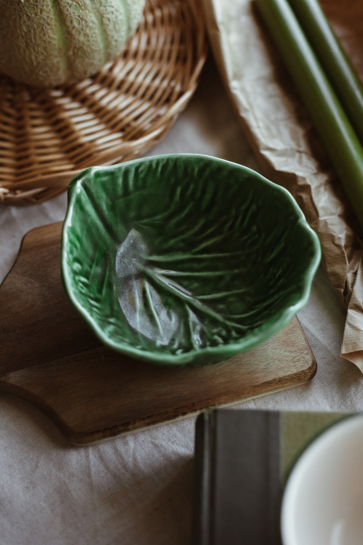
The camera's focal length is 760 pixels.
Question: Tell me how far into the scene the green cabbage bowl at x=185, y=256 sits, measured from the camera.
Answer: ~489mm.

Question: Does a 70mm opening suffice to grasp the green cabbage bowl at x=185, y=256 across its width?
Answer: No.

